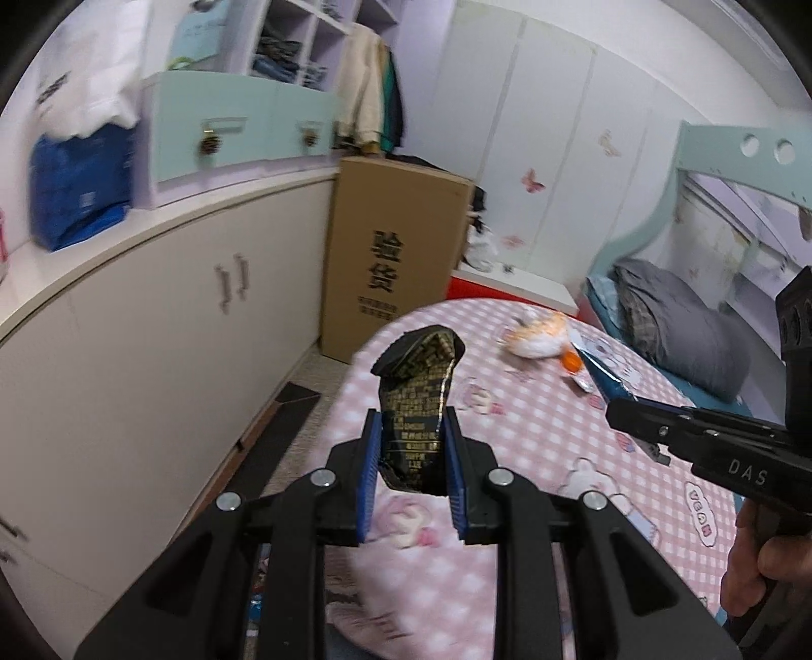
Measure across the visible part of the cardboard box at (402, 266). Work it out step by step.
Real size ~ 45.4 cm
Endpoints: (326, 255), (450, 274)
Apparent size = sqrt((450 - 326)**2 + (274 - 255)**2) = 125 px
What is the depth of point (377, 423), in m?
0.112
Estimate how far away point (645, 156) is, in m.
1.100
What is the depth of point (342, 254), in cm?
108.1
